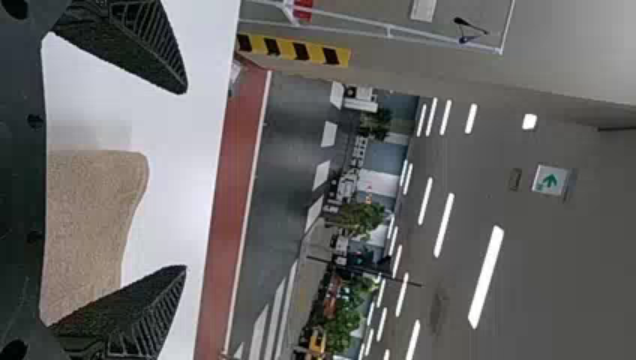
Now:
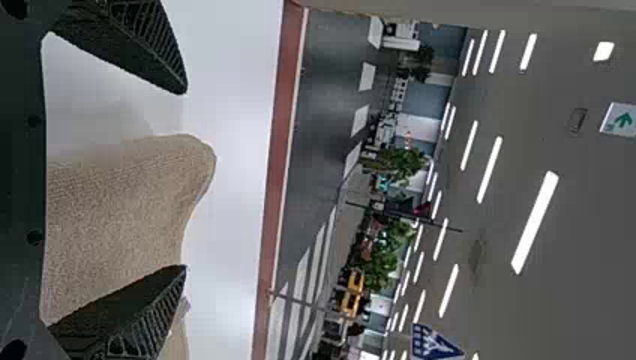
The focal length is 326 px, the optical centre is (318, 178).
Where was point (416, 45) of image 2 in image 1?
[374, 107]
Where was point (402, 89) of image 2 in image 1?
[363, 146]
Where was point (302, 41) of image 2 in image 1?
[265, 99]
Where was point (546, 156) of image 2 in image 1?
[493, 211]
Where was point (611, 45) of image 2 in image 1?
[534, 117]
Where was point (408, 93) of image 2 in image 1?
[368, 150]
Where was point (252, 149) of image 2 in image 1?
[194, 201]
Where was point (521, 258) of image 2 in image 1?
[476, 312]
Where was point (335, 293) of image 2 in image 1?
[295, 355]
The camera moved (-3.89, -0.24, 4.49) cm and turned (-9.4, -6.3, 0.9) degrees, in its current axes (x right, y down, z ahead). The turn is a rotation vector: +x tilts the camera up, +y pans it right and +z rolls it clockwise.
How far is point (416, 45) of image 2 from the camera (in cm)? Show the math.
Match in image 1: (374, 107)
Lens distortion: small
Without the rotation = (374, 107) rotated by (9.4, 6.3, -0.9) degrees = (414, 44)
Parallax in x = 414 - 416 = -2 px, too small to triangulate
Depth by eye: about 817.7 cm
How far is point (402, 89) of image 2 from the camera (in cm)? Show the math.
Match in image 1: (363, 146)
Lens distortion: small
Without the rotation = (363, 146) rotated by (9.4, 6.3, -0.9) degrees = (401, 88)
Parallax in x = 401 - 402 = -1 px, too small to triangulate
Depth by eye: about 1342.6 cm
